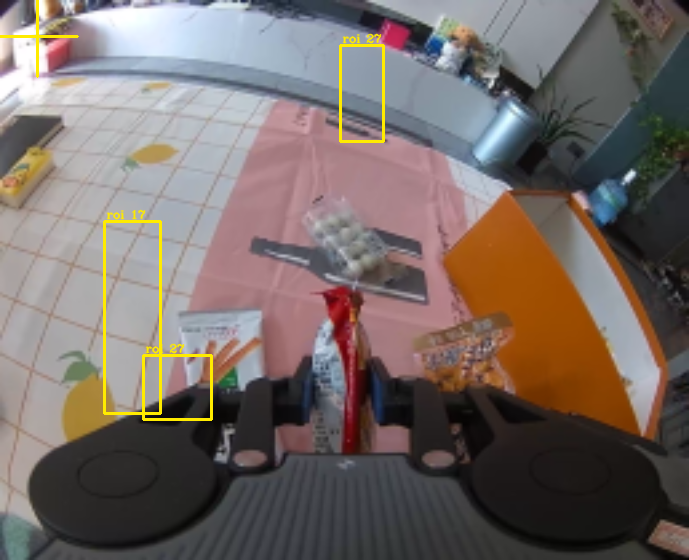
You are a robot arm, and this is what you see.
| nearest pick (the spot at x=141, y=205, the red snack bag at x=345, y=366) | the red snack bag at x=345, y=366 |
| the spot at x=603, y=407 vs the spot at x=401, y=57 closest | the spot at x=603, y=407 |
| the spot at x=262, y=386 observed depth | 95 mm |
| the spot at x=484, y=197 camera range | 447 mm |
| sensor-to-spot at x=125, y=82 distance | 333 mm |
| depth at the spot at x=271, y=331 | 231 mm |
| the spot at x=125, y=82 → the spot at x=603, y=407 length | 721 mm |
